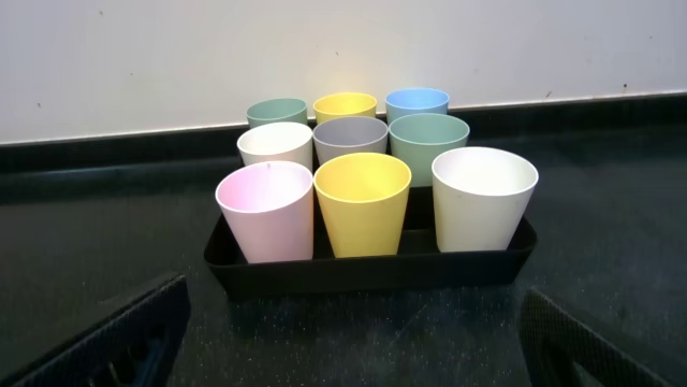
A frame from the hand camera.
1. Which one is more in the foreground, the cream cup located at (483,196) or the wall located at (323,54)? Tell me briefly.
The cream cup sits closer.
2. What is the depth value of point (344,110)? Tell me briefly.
Roughly 48.0 cm.
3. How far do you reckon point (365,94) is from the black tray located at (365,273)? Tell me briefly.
The distance is about 29.6 cm.
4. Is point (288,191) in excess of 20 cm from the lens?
yes
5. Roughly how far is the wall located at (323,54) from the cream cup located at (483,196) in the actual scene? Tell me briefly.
It's about 31.2 cm.
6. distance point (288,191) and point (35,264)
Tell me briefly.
Straight line: 27.3 cm.
